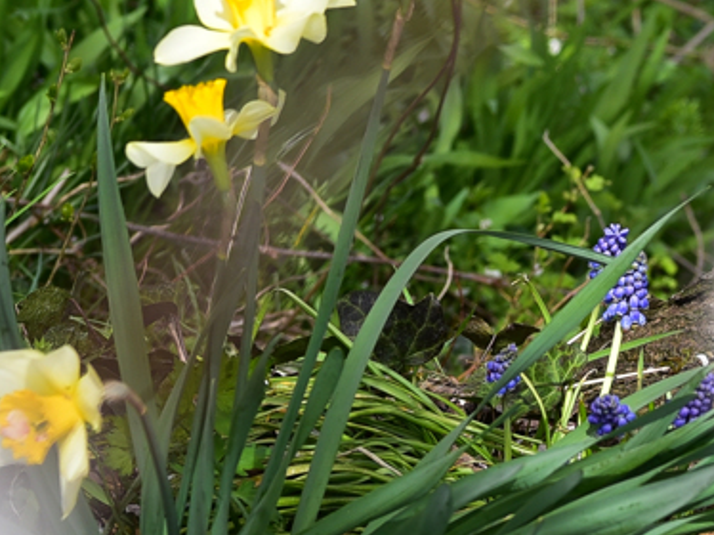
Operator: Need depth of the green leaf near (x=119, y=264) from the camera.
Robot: Estimated at 67.8 centimeters.
